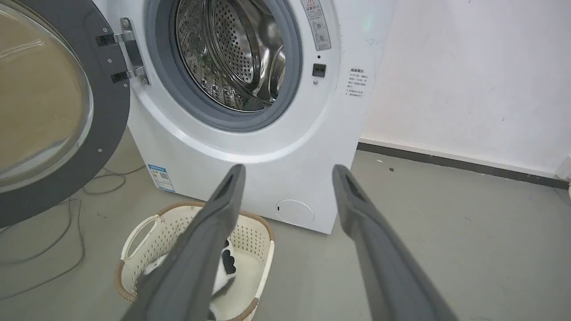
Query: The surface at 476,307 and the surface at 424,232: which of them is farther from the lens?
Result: the surface at 424,232
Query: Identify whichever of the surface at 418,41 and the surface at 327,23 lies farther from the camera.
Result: the surface at 418,41
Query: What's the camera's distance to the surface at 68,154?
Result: 346 mm
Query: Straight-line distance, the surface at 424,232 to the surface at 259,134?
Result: 600 mm
